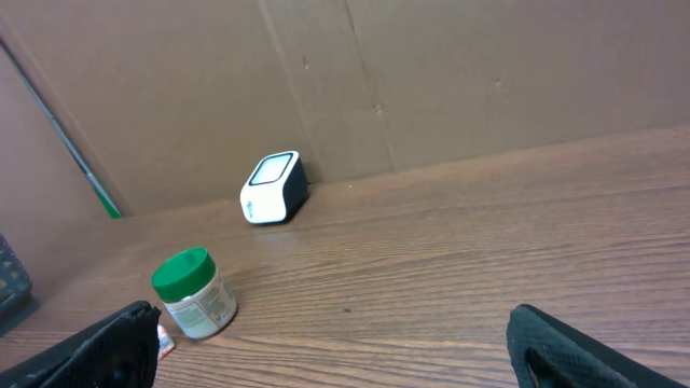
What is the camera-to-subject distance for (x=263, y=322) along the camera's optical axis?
1.275 feet

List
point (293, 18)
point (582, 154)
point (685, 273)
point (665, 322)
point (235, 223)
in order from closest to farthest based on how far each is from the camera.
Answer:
1. point (665, 322)
2. point (685, 273)
3. point (582, 154)
4. point (293, 18)
5. point (235, 223)

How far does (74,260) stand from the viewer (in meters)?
0.774

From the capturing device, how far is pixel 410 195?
0.542 meters

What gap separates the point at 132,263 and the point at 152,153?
0.310m

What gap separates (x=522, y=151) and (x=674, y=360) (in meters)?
0.378

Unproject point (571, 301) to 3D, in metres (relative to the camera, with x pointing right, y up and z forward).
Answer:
(0.191, -0.090, 0.288)

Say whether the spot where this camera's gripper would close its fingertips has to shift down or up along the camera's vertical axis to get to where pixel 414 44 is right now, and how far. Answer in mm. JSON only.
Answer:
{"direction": "up", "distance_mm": 263}

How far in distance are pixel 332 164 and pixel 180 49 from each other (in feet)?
1.223

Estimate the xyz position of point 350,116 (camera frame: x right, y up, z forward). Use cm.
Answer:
(1.6, 13.6, 62.8)

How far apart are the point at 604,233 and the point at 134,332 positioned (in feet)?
1.333

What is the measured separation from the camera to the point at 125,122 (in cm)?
83.1

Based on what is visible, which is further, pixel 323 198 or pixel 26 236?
pixel 26 236

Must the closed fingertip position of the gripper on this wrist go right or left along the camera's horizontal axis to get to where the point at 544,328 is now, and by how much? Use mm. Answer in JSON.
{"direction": "right", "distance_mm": 46}

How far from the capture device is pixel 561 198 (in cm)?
41.3

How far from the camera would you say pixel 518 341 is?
0.090 m

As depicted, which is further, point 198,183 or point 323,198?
point 198,183

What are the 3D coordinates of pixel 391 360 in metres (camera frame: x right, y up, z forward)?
(0.042, -0.142, 0.295)

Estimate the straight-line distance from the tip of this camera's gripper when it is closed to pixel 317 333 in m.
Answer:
0.277

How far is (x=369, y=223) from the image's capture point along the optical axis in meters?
0.508

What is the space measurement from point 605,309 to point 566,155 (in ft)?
0.955

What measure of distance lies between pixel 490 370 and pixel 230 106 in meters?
0.635

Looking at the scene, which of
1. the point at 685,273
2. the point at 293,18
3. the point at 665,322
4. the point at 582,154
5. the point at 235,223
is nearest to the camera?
the point at 665,322

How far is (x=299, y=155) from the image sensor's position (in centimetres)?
63.4

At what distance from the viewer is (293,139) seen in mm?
690

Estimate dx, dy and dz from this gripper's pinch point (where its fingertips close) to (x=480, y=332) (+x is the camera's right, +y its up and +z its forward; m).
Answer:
(0.116, -0.082, 0.196)
